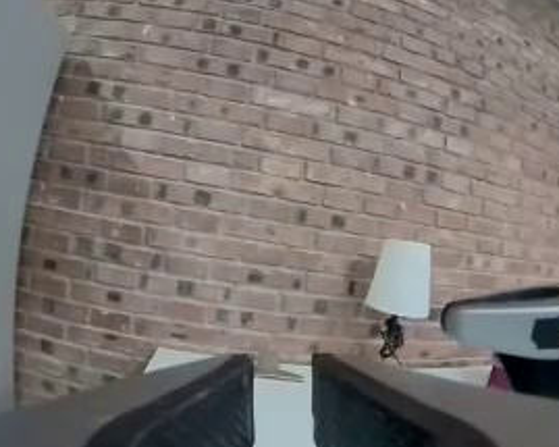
> What's the distance from my viewpoint to the point at <325, 435>?
A: 0.015 m
B: 0.028 m
C: 0.105 m
D: 0.055 m
C
> What's the distance from my viewpoint to the point at <310, 96>?
A: 0.808 m
B: 1.490 m
A
> camera to the point at <246, 5> longer than camera to the point at <462, 277>?
A: Yes
B: No
B
> How far back from the lens is the point at <325, 221>?
A: 0.524 m
B: 0.830 m
B
> Looking at this photo, what's the depth of the point at <385, 98>?
A: 1.381 m
B: 0.847 m
C: 2.250 m
B
> How far is the point at <294, 314> from me, looking through this camera?
A: 0.275 m
B: 0.828 m
C: 0.477 m
D: 1.436 m
B
